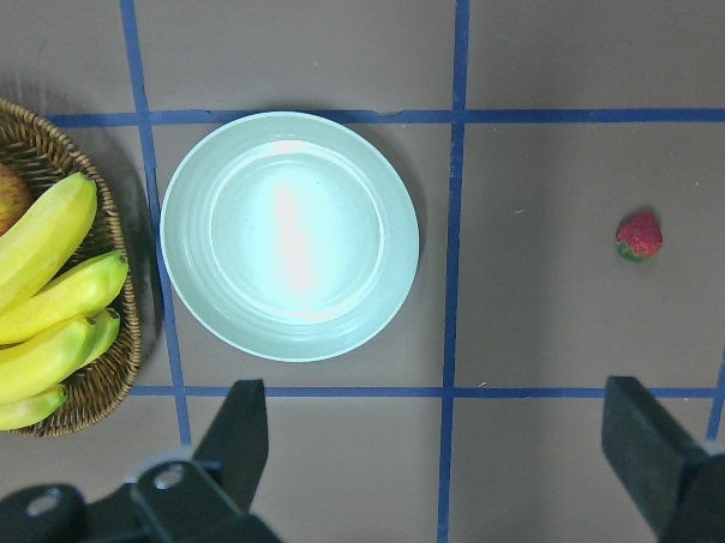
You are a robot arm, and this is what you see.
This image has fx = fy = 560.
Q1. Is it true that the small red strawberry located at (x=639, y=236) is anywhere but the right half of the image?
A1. no

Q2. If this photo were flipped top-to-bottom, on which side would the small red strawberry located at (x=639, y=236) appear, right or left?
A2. right

